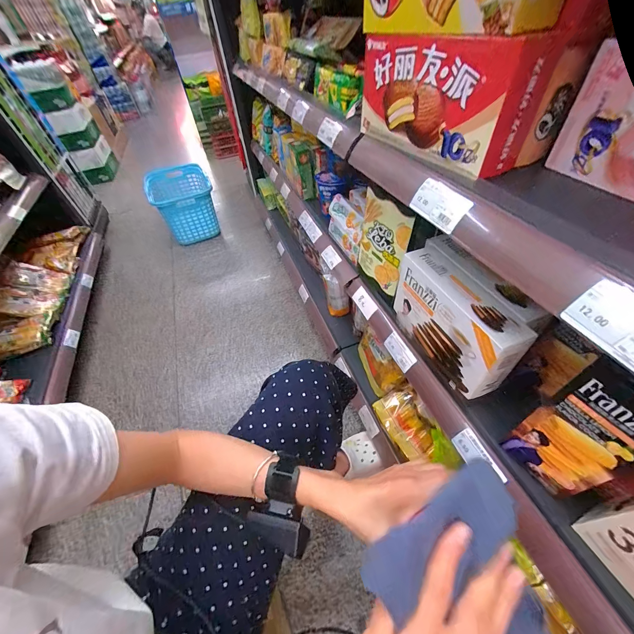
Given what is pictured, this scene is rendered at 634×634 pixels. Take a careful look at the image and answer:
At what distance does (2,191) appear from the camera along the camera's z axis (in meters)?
1.063

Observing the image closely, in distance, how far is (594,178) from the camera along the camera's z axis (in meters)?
0.301

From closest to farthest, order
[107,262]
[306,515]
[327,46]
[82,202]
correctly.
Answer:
[327,46] < [306,515] < [107,262] < [82,202]

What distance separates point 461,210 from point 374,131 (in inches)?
9.09

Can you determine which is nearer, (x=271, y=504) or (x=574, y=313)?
(x=574, y=313)

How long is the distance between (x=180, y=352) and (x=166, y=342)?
0.080 metres

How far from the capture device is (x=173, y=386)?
96.3 cm

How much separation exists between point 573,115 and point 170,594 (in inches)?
26.62

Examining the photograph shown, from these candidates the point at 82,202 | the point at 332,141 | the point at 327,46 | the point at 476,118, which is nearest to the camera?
the point at 476,118

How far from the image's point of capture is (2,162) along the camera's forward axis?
1069 millimetres

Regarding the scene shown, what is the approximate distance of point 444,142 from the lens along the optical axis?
335mm

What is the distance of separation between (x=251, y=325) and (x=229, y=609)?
88.5cm

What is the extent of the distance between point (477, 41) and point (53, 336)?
4.179 feet

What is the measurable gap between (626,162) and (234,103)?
148.5 cm

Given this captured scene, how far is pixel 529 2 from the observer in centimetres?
24.0

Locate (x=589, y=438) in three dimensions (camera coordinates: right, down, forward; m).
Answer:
(0.284, 0.127, 0.300)

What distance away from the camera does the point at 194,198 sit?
1.465 metres

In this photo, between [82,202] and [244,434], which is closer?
[244,434]

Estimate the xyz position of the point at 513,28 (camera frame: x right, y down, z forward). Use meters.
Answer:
(0.170, -0.249, 0.249)

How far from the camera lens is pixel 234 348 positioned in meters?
1.069

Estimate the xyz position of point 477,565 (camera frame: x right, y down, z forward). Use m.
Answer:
(0.114, 0.177, 0.205)

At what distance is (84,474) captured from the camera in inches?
8.67
